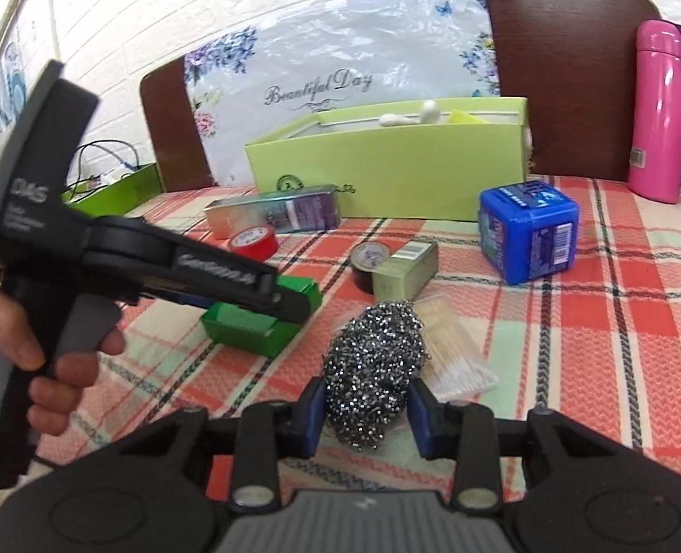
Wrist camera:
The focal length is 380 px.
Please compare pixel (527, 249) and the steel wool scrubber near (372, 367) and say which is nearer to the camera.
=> When pixel (527, 249) and the steel wool scrubber near (372, 367) are compared by distance to the camera, the closer is the steel wool scrubber near (372, 367).
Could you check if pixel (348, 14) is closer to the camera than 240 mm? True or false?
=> False
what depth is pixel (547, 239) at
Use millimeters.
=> Pixel (547, 239) lies at roughly 225 mm from the camera.
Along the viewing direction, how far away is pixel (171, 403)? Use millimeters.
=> The distance between the lens and pixel (171, 403) is 207 mm.
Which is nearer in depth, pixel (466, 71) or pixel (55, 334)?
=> Of pixel (466, 71) and pixel (55, 334), the one in front from the camera's view is pixel (55, 334).
